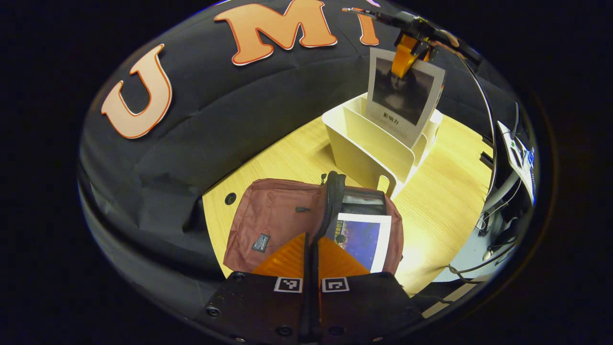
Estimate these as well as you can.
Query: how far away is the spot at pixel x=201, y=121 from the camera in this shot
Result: That's 342 millimeters.
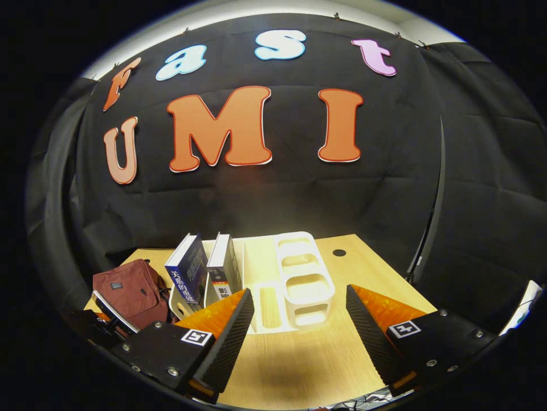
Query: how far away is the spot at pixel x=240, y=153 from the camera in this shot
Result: That's 550 millimeters.
